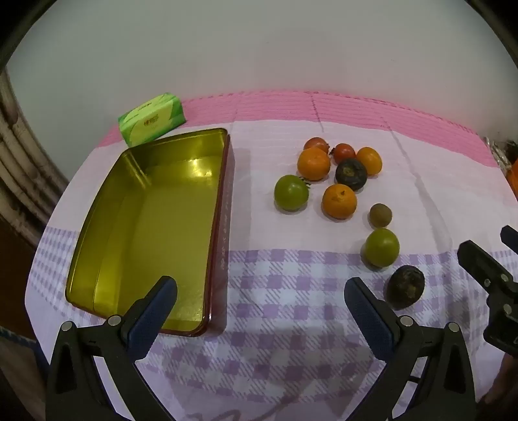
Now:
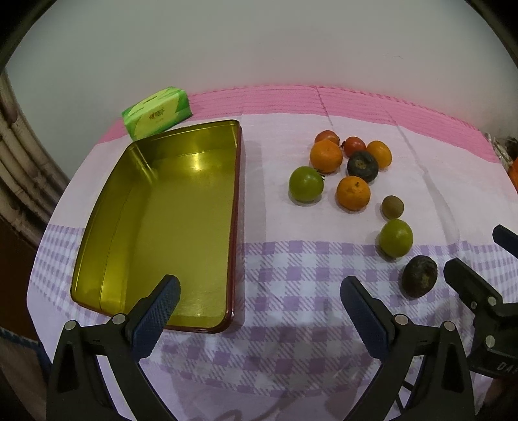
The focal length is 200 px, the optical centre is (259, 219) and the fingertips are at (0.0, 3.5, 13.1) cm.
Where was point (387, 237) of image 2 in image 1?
[372, 247]
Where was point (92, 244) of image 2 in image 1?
[87, 247]
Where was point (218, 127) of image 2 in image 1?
[208, 135]
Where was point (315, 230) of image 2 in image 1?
[299, 238]
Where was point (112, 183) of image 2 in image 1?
[107, 188]
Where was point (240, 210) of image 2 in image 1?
[223, 218]
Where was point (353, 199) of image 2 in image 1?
[339, 207]
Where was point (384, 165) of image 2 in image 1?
[373, 172]
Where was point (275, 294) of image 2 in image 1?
[255, 302]
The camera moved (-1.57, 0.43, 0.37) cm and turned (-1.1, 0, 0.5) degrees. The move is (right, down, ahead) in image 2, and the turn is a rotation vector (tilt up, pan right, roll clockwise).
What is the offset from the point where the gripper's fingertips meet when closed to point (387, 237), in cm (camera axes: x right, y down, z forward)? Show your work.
Match in image 1: (372, 247)
Lens distortion: too large to triangulate
Estimated depth ≈ 15.7 cm
Right of the camera ≈ 11.7 cm
Down from the camera ≈ 1.7 cm
Offset = (right, down, depth) − fingertips = (11.7, 1.7, 15.7) − (0.0, 3.5, 13.1) = (11.7, -1.8, 2.6) cm
If I closed now, would that point be between the fingertips? no
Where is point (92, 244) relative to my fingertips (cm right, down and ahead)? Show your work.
Match in image 1: (87, 247)
Lens distortion: too large to triangulate
Estimated depth ≈ 16.8 cm
Right of the camera ≈ -19.1 cm
Down from the camera ≈ 2.8 cm
Offset = (right, down, depth) − fingertips = (-19.1, 2.8, 16.8) − (0.0, 3.5, 13.1) = (-19.1, -0.7, 3.7) cm
If I closed now, would that point be between the fingertips? no
